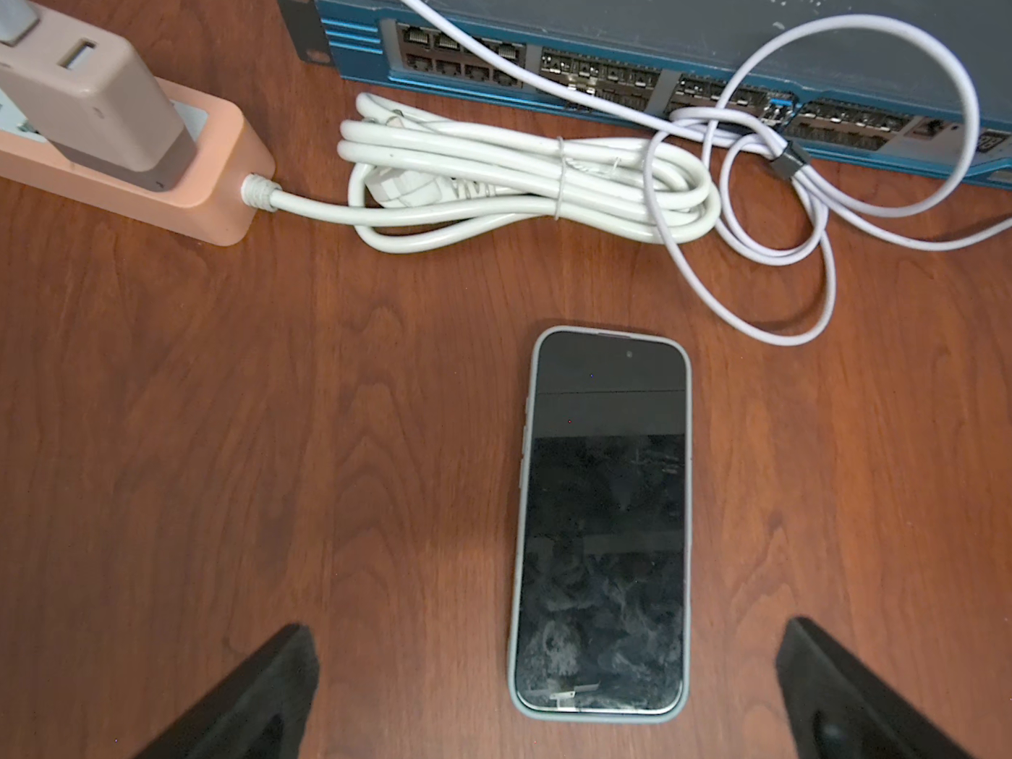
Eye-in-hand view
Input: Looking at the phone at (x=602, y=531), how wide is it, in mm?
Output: Close to 74 mm.
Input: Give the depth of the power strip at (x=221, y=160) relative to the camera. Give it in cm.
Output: I'd estimate 19.8 cm.
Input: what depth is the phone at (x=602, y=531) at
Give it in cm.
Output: Somewhere near 20.6 cm.
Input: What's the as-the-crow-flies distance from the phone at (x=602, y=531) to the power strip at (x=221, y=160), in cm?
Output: 21.1 cm
